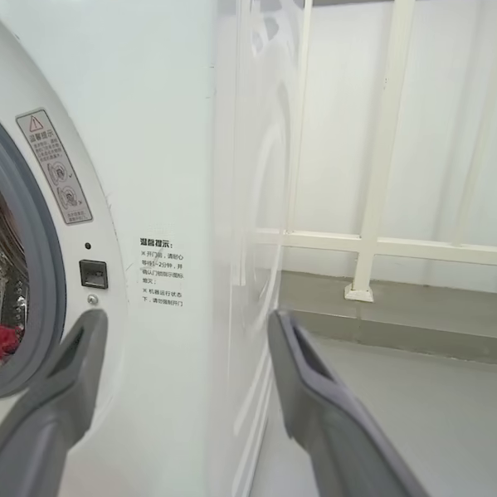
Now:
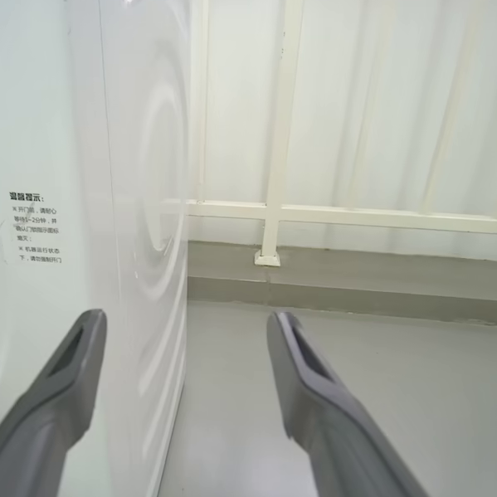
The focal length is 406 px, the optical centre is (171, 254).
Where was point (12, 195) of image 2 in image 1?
[142, 241]
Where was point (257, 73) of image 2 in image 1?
[354, 102]
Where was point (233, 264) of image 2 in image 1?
[320, 297]
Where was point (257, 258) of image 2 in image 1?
[348, 292]
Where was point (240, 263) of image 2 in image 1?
[328, 296]
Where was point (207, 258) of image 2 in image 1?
[292, 289]
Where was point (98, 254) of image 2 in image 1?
[218, 299]
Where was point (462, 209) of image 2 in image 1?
out of view
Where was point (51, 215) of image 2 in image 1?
[178, 260]
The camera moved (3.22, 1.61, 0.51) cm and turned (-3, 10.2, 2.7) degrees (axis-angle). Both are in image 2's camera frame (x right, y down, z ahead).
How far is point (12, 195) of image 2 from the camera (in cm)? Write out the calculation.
Same point in image 1: (142, 241)
Lens distortion: small
Corrected for the turn = (142, 241) rotated by (3, -10.2, -2.7) degrees = (66, 222)
Disparity in x = 66 - 12 = 54 px
Pixels from centre = 66 - 171 = -105 px
Depth = (focal length · move right - pixels from centre · move ahead) / disparity = (406 · 3.22 - (-105) · 0.51) / 54 = (1307.32 - (-53.55)) / 54 = 1360.87 / 54 = 25.2 cm
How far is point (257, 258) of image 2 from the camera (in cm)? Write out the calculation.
Same point in image 1: (348, 292)
Lens distortion: small
Corrected for the turn = (348, 292) rotated by (3, -10.2, -2.7) degrees = (268, 263)
Disparity in x = 268 - 257 = 11 px
Pixels from centre = 268 - 171 = 97 px
Depth = (focal length · move right - pixels from centre · move ahead) / disparity = (406 · 3.22 - 97 · 0.51) / 11 = (1307.32 - 49.47) / 11 = 1257.85 / 11 = 114.3 cm
